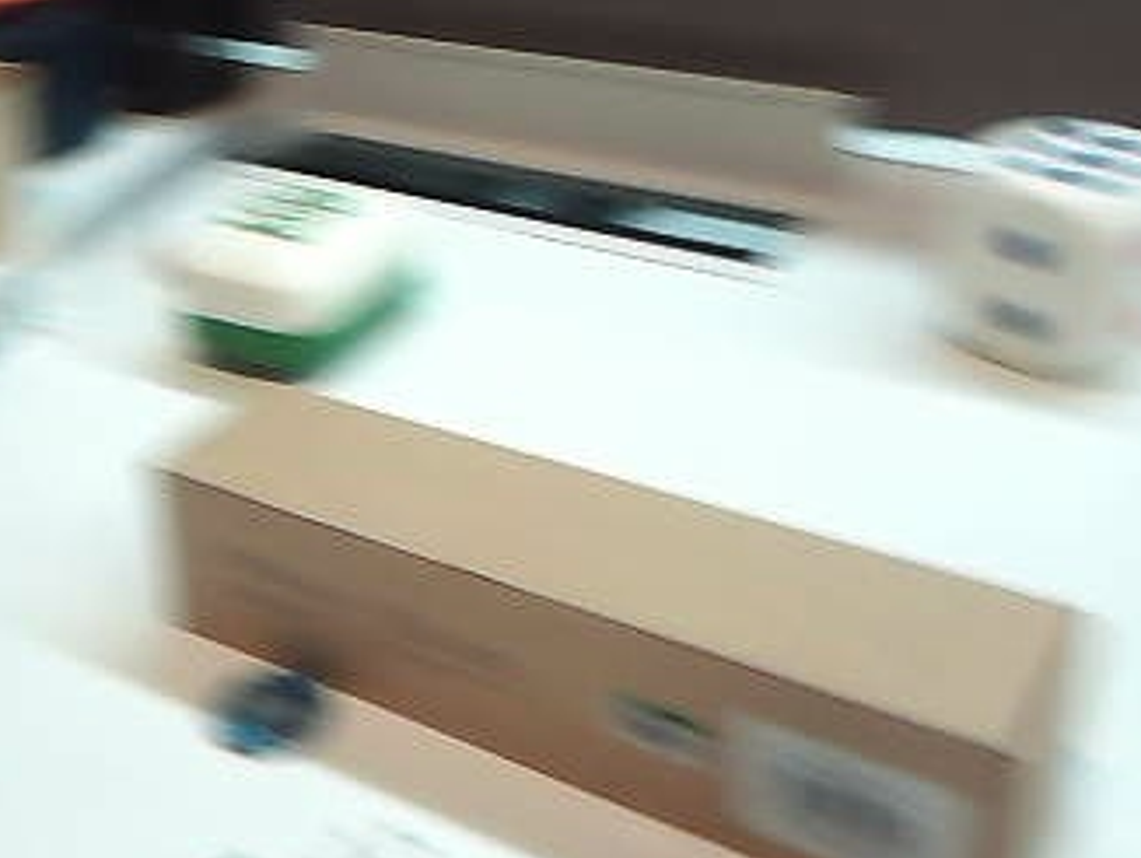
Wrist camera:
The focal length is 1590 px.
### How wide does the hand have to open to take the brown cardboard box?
8.8 centimetres

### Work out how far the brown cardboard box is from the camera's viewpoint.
41.2 centimetres

